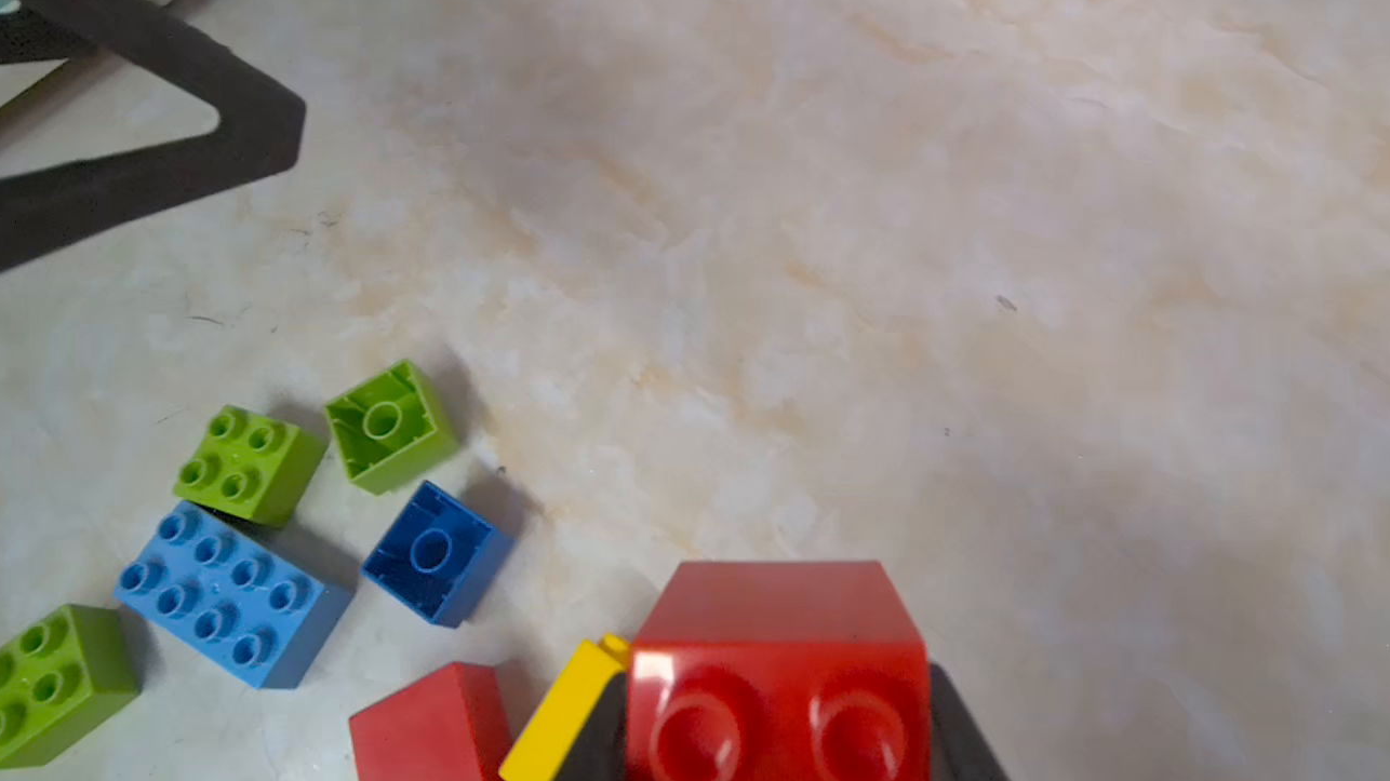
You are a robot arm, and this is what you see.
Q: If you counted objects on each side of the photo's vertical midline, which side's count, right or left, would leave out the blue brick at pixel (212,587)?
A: Right.
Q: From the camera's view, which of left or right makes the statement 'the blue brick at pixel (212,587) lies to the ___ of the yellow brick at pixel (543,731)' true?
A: Left.
